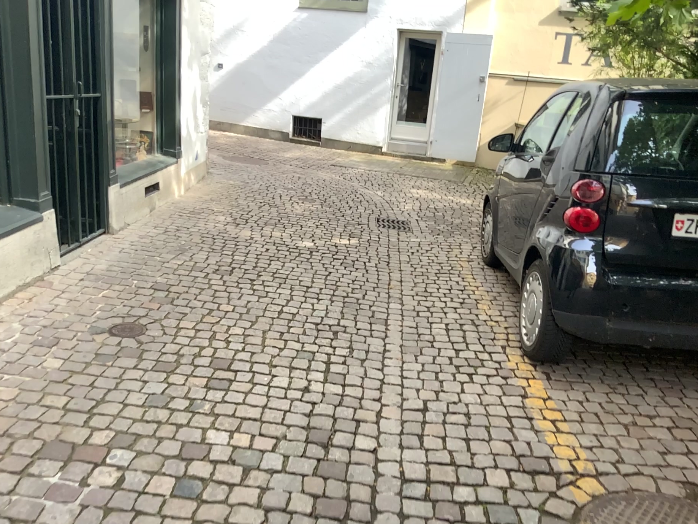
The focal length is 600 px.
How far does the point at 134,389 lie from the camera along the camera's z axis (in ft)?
8.64

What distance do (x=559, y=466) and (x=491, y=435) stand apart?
0.31 meters

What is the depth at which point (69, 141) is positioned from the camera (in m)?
4.10

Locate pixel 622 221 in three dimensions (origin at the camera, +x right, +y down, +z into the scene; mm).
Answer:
(1315, -196, 2911)

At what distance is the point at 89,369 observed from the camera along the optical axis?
108 inches

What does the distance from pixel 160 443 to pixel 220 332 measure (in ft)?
3.54

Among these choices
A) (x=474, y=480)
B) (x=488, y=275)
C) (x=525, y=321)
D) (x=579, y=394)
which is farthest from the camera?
(x=488, y=275)

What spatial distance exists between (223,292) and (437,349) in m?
1.44

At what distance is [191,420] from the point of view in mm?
2467

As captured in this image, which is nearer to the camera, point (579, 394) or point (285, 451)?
point (285, 451)

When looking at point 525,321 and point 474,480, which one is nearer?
point 474,480

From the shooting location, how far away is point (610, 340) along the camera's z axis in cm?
298

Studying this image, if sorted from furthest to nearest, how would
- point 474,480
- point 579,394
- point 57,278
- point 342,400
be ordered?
point 57,278 > point 579,394 > point 342,400 > point 474,480

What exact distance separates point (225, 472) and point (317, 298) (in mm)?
1960

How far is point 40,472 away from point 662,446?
2445mm

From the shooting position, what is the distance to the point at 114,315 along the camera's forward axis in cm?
336

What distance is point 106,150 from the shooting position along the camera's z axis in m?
4.70

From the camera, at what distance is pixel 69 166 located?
163 inches

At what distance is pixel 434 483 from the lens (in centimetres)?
225

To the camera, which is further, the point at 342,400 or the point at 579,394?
the point at 579,394

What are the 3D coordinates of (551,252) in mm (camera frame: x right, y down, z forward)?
(1057, -50, 3165)

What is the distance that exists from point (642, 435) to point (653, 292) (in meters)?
0.69

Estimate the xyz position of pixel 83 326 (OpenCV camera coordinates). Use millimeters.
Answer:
(-1389, 338, 3163)
